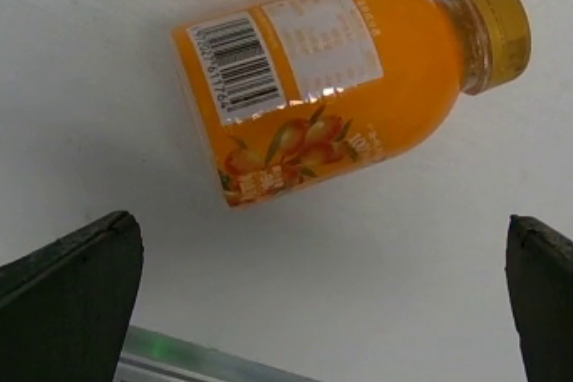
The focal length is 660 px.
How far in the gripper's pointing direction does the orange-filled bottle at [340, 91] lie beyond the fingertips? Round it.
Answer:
Close to 6 cm.
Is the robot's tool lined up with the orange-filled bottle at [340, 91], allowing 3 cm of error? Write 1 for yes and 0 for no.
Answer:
1
